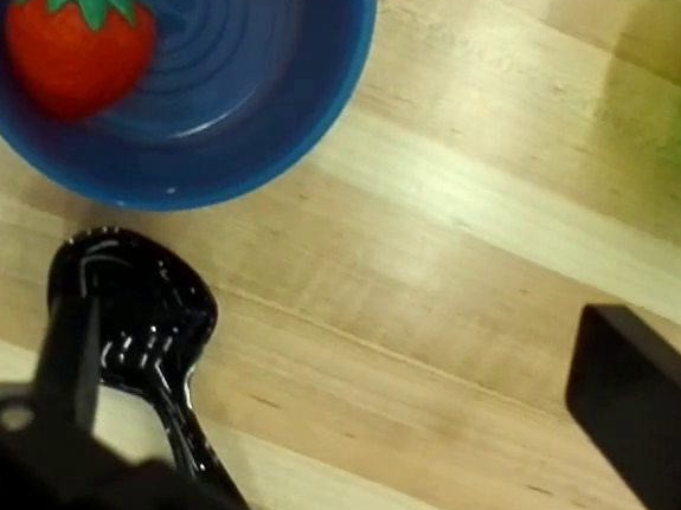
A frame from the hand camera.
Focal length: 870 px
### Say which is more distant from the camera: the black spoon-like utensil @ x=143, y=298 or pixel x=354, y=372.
pixel x=354, y=372

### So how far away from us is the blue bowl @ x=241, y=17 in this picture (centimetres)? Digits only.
28.4

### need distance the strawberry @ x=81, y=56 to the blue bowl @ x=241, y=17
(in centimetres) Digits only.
6.0

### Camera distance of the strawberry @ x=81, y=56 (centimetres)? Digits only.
24.7

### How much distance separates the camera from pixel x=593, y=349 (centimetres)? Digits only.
16.3

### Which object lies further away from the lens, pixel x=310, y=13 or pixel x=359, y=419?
pixel x=359, y=419

